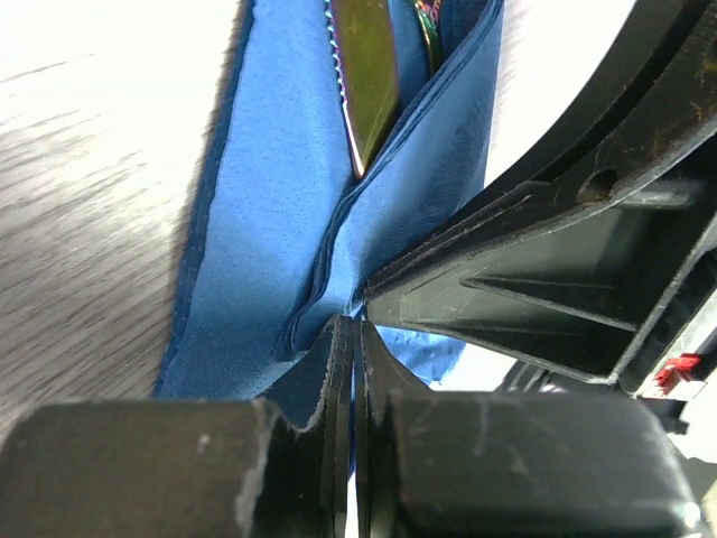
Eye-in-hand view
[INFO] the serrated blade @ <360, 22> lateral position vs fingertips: 0.4 cm to the right
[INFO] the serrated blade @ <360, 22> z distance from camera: 10.4 cm
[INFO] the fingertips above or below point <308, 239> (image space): below
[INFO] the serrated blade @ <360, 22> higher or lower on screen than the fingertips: higher
